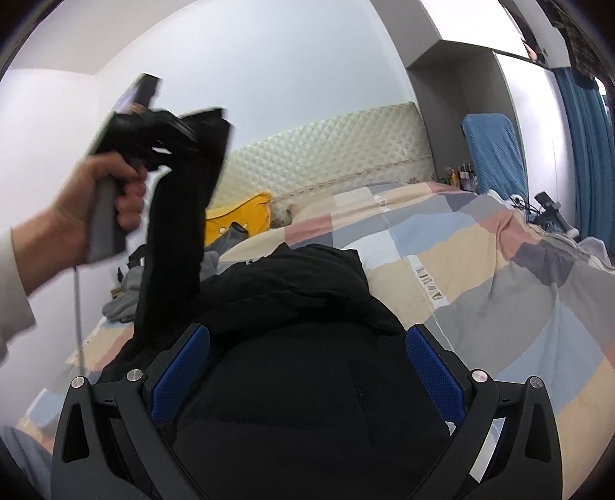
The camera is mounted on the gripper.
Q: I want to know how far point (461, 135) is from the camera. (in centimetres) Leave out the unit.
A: 107.3
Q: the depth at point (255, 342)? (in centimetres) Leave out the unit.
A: 32.2
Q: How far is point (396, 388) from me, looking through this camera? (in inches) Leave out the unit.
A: 8.1
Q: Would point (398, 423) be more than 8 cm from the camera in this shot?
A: yes
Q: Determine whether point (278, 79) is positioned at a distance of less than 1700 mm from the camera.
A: yes
